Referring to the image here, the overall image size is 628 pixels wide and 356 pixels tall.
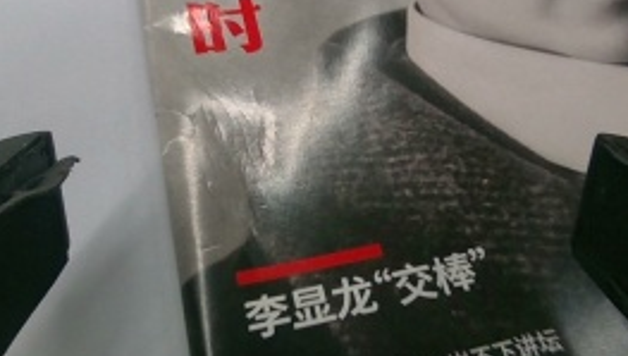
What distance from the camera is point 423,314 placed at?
106 mm

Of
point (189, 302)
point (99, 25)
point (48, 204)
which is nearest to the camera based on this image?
point (48, 204)

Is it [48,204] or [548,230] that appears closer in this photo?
[48,204]

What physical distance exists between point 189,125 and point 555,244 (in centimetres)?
8.4

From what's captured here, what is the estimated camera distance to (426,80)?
12.7 centimetres

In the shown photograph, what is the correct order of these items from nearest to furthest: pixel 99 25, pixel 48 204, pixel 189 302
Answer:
pixel 48 204, pixel 189 302, pixel 99 25

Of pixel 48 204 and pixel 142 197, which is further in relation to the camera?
pixel 142 197

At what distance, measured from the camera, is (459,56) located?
13.1cm

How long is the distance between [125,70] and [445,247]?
0.084 meters

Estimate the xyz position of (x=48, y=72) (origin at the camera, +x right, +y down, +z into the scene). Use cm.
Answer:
(-6.4, -2.5, 12.0)

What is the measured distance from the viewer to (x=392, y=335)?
0.104m

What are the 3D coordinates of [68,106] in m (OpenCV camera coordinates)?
(-0.058, -0.017, 0.117)

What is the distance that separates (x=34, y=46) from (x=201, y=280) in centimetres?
7.2

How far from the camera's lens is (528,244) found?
11.4 centimetres

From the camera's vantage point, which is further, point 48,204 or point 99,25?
point 99,25

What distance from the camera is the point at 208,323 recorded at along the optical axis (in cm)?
10.2

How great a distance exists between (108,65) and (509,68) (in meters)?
0.099

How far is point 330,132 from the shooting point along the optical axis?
0.393 feet

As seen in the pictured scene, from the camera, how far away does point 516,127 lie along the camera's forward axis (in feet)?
0.408

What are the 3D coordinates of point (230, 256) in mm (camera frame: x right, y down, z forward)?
(-17, 16, 107)

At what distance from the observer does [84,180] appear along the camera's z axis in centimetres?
11.1

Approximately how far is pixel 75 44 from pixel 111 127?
0.026 metres

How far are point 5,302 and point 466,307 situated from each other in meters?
0.083
